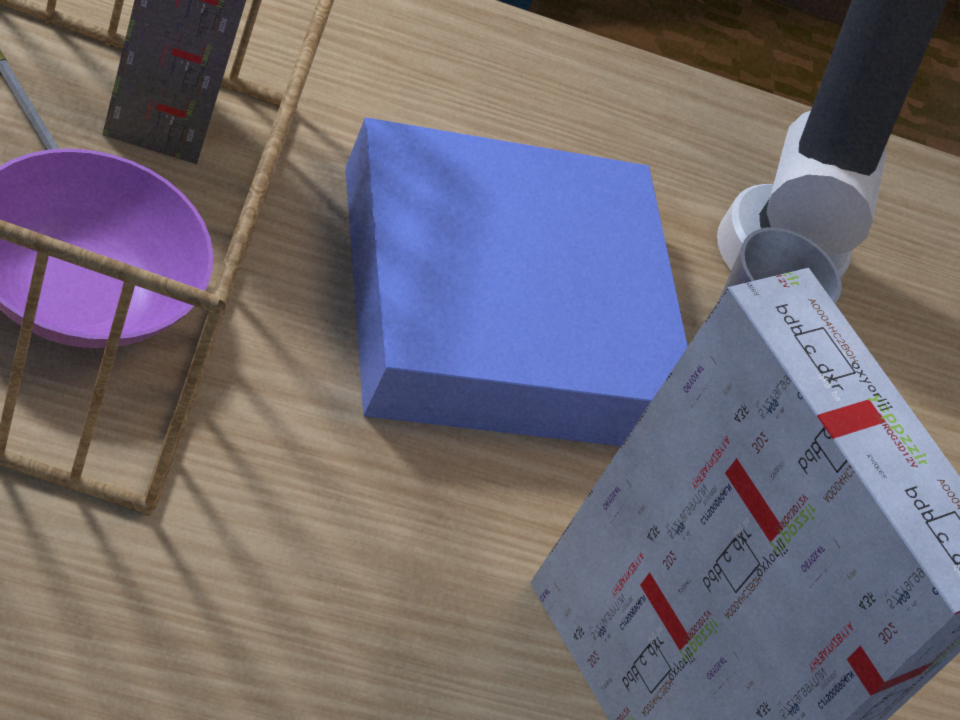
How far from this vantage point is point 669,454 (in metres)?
1.002

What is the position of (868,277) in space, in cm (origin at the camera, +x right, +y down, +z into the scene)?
(31.4, -6.7, 144.8)

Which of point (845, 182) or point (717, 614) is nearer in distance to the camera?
point (717, 614)

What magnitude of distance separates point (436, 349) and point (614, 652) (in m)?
0.232

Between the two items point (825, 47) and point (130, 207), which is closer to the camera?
point (130, 207)

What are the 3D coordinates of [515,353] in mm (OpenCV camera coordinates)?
(24, -4, 1195)

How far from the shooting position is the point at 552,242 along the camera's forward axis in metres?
1.272

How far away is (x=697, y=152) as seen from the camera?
1.474 m

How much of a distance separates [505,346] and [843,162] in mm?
302

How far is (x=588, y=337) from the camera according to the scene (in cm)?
122.7

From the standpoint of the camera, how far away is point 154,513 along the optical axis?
1093 mm

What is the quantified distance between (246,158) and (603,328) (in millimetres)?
291

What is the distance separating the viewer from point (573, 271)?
49.66 inches

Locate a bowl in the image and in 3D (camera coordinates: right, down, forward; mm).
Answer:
(105, 224), at (-252, -91, 1204)

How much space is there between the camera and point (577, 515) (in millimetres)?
1091

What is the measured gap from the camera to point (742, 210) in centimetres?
139.3

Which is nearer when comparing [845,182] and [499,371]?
[499,371]

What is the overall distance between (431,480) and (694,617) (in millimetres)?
234
